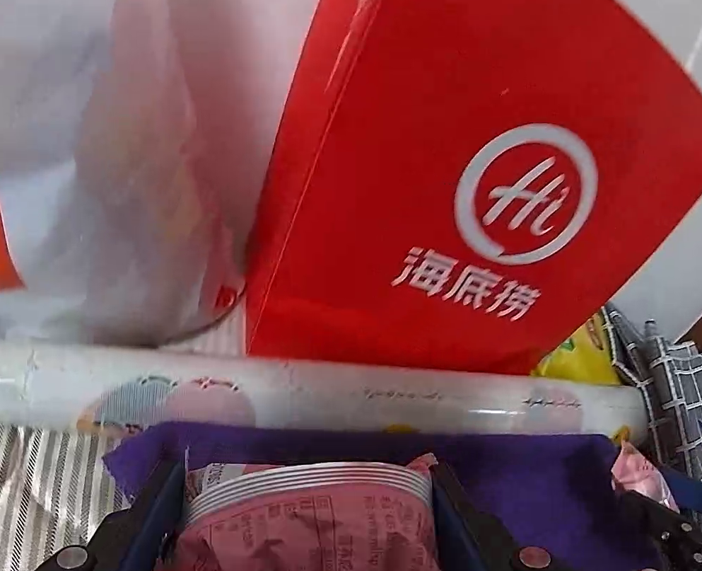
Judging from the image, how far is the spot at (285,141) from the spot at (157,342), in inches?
5.3 inches
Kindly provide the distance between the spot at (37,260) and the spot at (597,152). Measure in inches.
10.2 inches
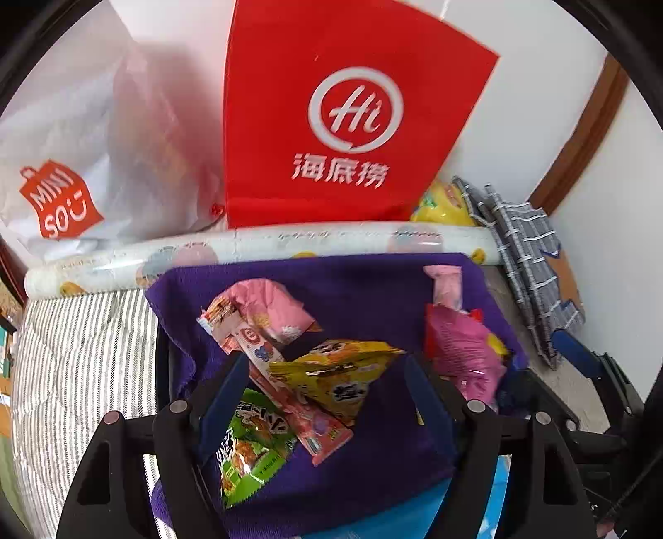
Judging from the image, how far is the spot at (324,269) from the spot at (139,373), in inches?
7.5 inches
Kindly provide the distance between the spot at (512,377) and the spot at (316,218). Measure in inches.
10.0 inches
